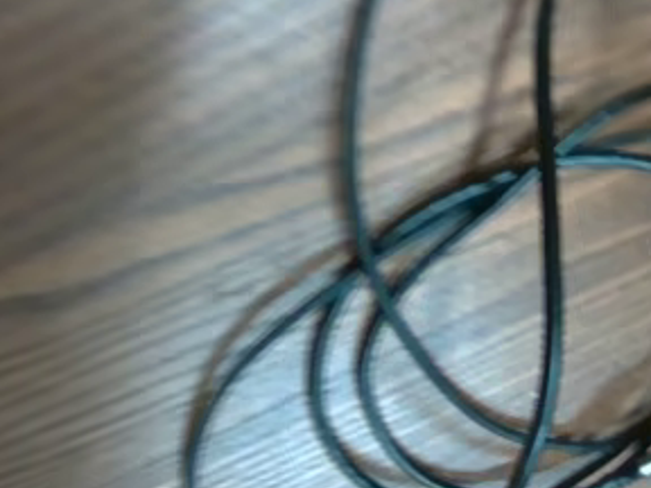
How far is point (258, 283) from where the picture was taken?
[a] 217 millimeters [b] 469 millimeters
a
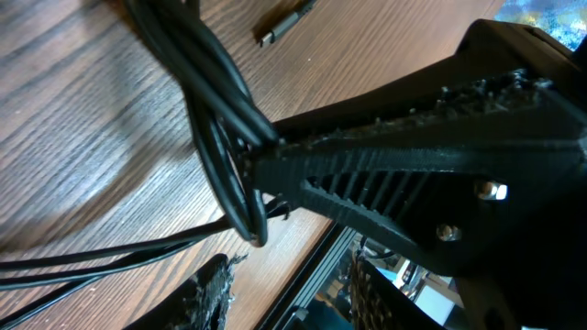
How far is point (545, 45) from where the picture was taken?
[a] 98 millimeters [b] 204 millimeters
a
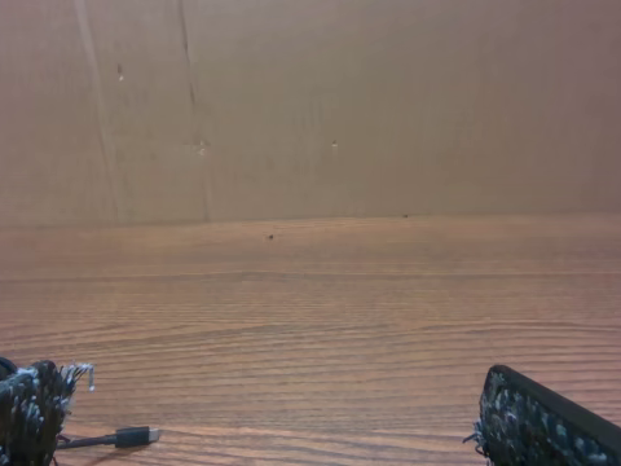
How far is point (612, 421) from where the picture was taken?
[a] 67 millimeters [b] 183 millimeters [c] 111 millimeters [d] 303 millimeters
d
